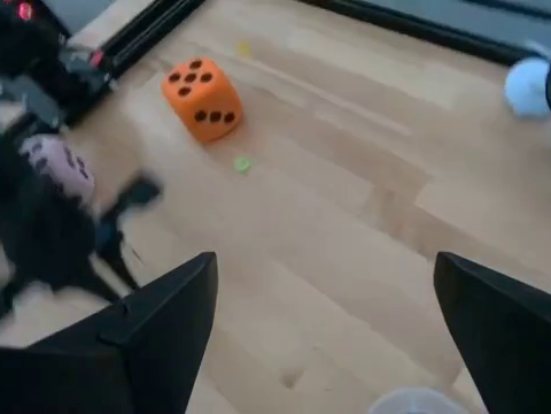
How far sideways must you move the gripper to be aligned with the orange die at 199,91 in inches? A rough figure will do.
left 5 inches
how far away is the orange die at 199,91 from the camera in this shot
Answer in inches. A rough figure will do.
18 inches
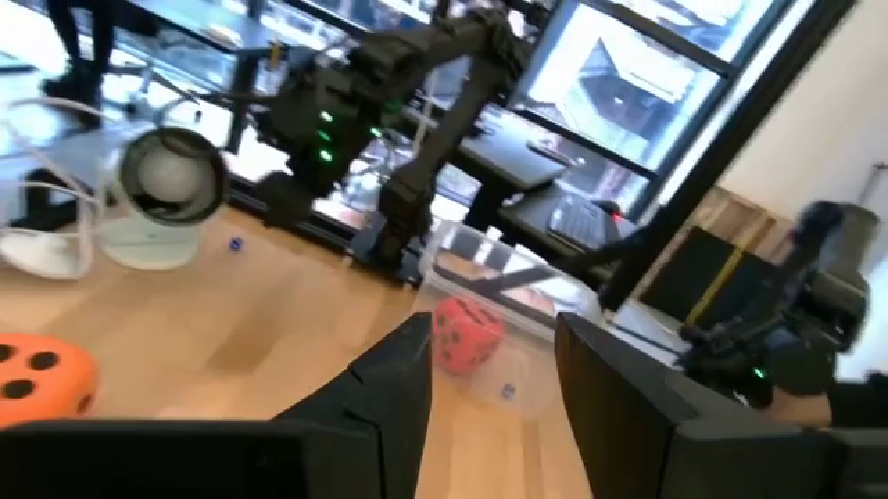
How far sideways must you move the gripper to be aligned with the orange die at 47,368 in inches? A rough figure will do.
left 12 inches
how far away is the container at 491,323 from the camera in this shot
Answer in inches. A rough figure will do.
21 inches
